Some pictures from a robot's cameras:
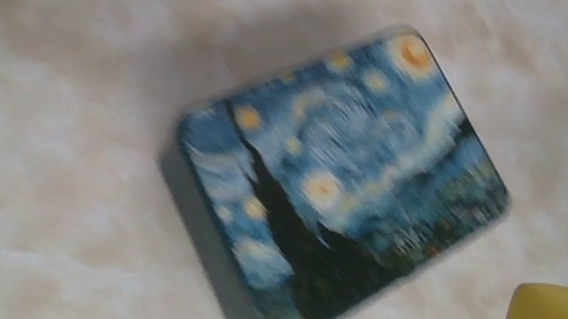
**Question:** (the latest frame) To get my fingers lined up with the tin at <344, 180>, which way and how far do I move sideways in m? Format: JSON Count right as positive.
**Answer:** {"right_m": 0.060}

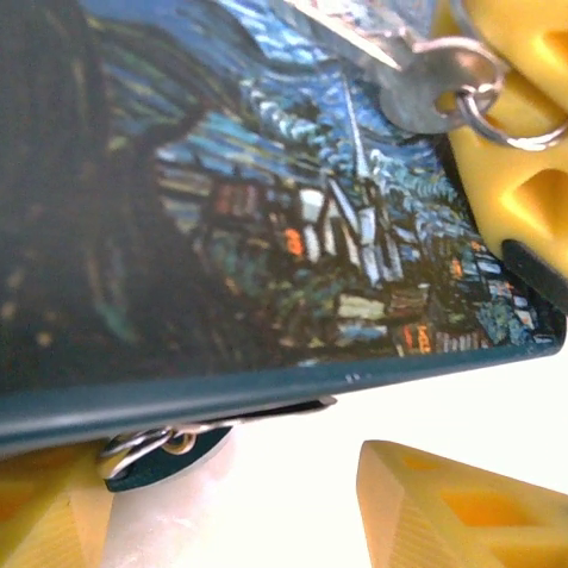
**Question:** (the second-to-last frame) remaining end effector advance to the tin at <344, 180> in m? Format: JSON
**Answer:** {"estimate_m": 0.180}

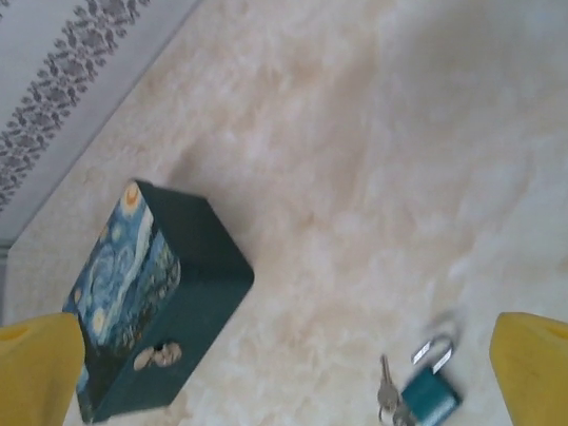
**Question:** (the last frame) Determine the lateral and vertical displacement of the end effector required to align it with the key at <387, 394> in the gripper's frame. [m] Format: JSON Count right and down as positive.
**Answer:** {"right_m": 0.061, "down_m": 0.151}

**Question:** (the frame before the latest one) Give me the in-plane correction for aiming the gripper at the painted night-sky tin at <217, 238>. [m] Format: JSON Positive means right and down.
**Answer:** {"right_m": -0.002, "down_m": -0.057}

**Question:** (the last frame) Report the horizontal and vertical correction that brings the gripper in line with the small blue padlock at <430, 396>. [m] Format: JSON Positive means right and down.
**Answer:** {"right_m": 0.078, "down_m": 0.130}

